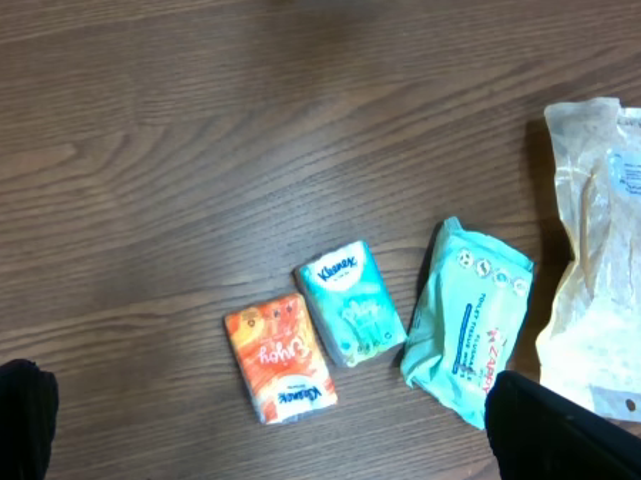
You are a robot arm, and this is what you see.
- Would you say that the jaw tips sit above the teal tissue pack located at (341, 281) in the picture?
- No.
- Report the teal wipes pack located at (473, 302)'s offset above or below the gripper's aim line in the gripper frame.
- 4.5 inches down.
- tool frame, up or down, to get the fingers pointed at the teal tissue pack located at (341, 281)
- Down.
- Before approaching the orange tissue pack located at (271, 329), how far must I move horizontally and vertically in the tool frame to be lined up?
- 0.1 inches to the right, then 4.5 inches down.
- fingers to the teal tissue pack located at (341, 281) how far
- 8.4 inches.
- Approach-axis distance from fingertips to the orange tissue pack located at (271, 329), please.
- 6.4 inches.
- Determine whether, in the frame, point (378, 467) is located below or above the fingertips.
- Below.
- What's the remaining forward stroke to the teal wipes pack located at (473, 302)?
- 7.5 inches.
